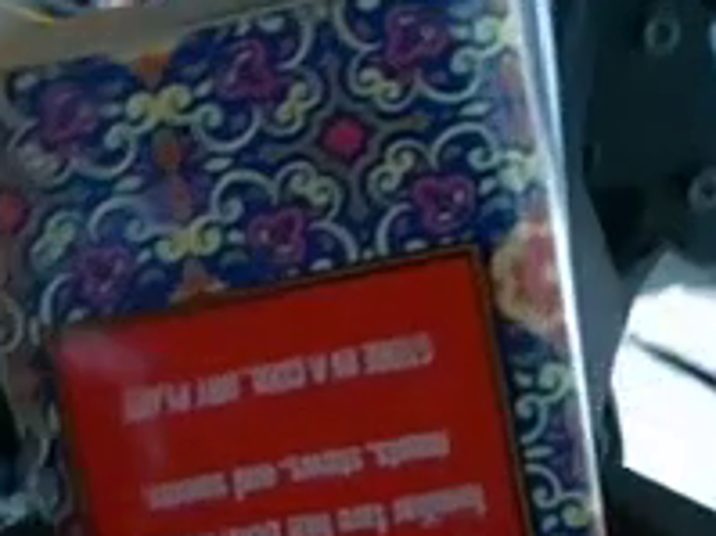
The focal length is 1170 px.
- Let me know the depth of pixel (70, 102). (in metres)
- Approx. 0.076 m
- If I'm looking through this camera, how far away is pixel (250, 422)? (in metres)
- Approx. 0.079 m
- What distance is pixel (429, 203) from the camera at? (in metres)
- Approx. 0.078 m
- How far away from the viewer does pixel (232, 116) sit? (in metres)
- Approx. 0.077 m
